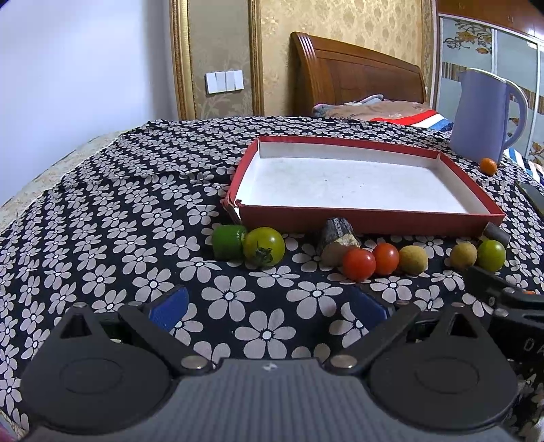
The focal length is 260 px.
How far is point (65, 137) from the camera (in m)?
0.681
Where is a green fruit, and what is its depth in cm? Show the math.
Location: (263, 243)
Opposite edges: (243, 246), (285, 246)
Apparent size = 285 - 243 = 42 px
True size ~ 3.4 cm
Depth = focal length * true size / apparent size = 260 * 3.4 / 42 = 21.0 cm
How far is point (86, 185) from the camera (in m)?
0.353
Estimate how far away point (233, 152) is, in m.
0.429
